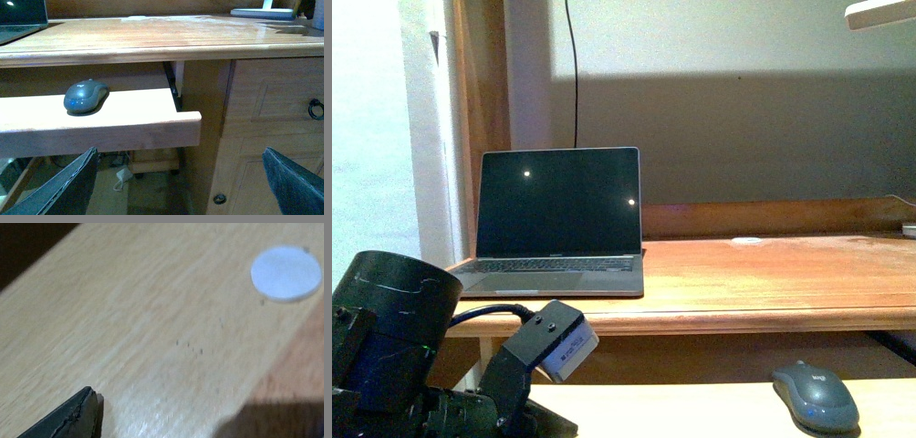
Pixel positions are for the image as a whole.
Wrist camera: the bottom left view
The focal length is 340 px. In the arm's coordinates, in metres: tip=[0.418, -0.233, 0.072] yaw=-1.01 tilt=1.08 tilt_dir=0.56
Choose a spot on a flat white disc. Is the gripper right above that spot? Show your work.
Flat white disc: at (286, 273)
Going straight down, the gripper lands at: (232, 405)
Error right in the picture ≈ 0.020 m
Error up in the picture ≈ 0.049 m
Picture right, in the arm's axes = (cos(yaw), sin(yaw)) = (cos(-1.01), sin(-1.01)) = (0.532, -0.847)
Picture up, in the arm's axes = (-sin(yaw), cos(yaw)) = (0.847, 0.532)
Move = error right × picture right + error up × picture up = 0.020 × (0.532, -0.847) + 0.049 × (0.847, 0.532) = (0.052, 0.009) m
Goal = tip + move = (0.418, -0.233) + (0.052, 0.009) = (0.470, -0.224) m
Distance to move = √(0.052² + 0.009²) = 0.053 m
Lined up (within 0.02 m)? 0.053 ≥ 0.02, so no
